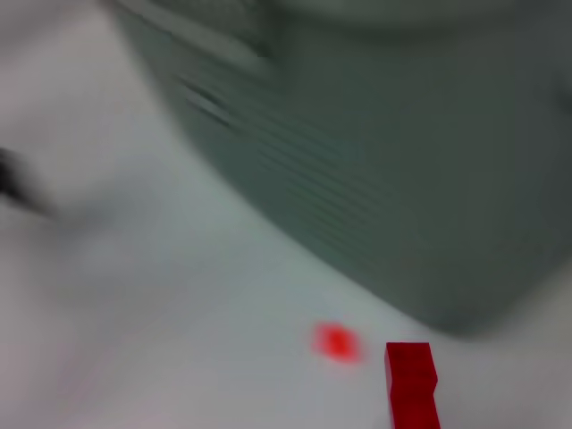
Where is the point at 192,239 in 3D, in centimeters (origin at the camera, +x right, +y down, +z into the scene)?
(-7.4, 1.6, 40.6)

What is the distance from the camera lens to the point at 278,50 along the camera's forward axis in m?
0.207

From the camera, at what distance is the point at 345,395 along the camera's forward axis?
0.299m

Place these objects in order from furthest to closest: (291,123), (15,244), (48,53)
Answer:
(48,53), (15,244), (291,123)

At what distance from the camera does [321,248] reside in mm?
349

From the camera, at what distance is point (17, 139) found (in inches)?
21.92

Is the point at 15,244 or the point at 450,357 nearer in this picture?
the point at 450,357

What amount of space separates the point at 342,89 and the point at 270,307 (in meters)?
0.186

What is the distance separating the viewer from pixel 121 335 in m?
0.367

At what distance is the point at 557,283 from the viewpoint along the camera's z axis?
31.0 cm

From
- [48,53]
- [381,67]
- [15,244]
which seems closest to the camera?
[381,67]

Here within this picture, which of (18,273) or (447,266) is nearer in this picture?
(447,266)

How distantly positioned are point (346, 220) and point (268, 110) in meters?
0.071

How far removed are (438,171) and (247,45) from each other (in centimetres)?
9.1

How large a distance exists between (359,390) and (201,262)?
15.0 centimetres

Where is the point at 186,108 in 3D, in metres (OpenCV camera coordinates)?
(-0.069, -0.072, 0.359)

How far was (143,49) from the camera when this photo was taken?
339mm

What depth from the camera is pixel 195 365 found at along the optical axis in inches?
13.22

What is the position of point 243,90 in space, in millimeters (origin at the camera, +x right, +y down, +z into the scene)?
(-23, -61, 259)

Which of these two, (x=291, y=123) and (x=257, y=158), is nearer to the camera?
(x=291, y=123)

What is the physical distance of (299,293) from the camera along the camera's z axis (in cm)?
34.9

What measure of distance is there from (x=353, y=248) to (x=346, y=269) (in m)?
0.039

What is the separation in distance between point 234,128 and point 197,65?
0.043 m
